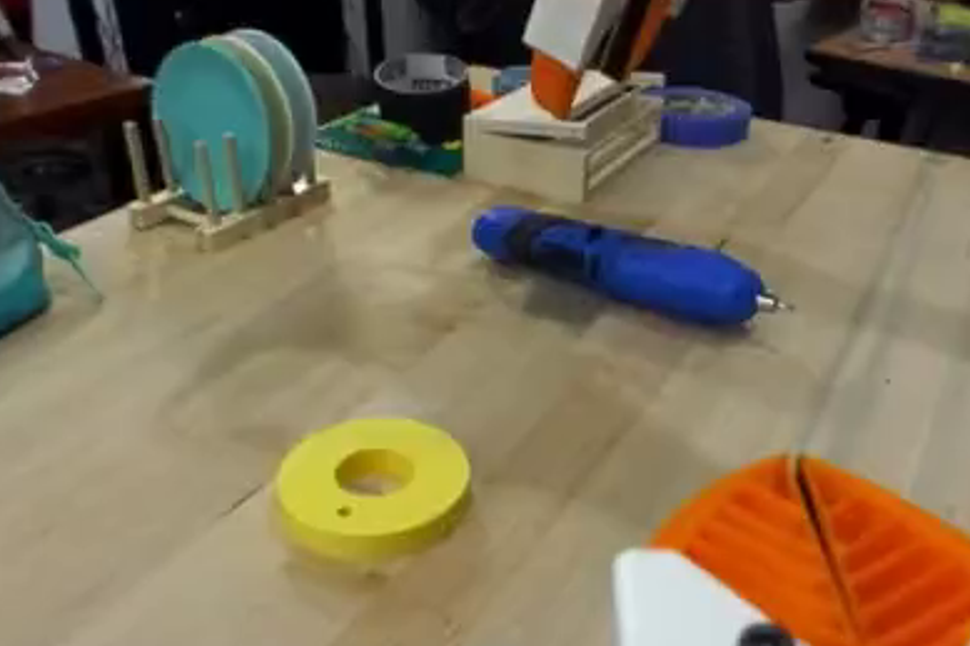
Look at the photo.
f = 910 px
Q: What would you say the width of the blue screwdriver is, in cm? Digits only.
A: 4.4
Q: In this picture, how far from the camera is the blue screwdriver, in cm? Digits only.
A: 56.6
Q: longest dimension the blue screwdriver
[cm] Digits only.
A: 22.0
